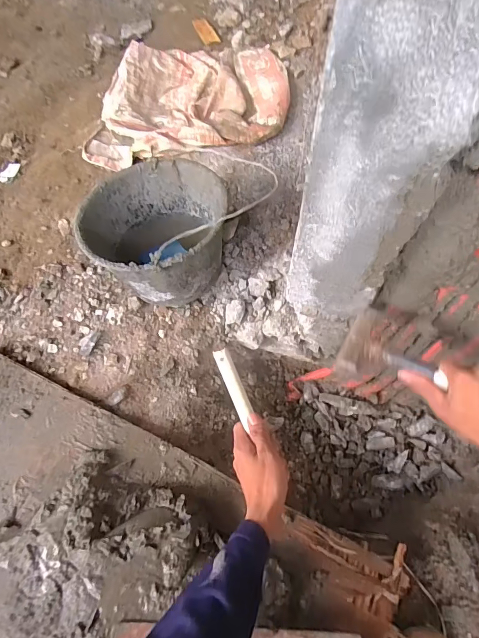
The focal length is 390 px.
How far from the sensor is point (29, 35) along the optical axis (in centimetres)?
111.5

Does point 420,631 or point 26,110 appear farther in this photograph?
point 26,110

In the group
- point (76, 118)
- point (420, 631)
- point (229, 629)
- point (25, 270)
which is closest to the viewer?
point (229, 629)

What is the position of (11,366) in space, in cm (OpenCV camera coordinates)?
(-41.5, 8.6, 70.5)

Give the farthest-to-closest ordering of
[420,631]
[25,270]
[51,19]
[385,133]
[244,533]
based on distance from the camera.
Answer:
1. [51,19]
2. [25,270]
3. [420,631]
4. [244,533]
5. [385,133]

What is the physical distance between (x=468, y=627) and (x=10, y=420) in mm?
771

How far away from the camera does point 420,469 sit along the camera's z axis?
743 mm

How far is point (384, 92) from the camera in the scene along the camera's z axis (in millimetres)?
276

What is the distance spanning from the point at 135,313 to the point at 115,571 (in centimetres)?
42.7

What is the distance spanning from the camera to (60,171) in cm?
91.9

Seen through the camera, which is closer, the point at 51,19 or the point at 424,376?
the point at 424,376

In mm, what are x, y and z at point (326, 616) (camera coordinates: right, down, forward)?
(118, 403, 526)

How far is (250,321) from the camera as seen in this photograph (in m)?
0.746

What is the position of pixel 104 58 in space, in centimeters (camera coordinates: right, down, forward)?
(-38.2, -73.7, 109.6)

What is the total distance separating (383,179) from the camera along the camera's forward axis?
1.114 feet

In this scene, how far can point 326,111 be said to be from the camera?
0.300 m

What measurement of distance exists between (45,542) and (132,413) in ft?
0.723

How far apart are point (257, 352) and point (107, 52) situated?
967 millimetres

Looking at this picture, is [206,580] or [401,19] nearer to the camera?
[401,19]

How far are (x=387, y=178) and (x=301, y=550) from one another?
518 millimetres

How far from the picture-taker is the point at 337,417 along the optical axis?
0.812 m

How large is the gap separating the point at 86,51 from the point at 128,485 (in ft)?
3.796

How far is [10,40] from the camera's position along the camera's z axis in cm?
110.8
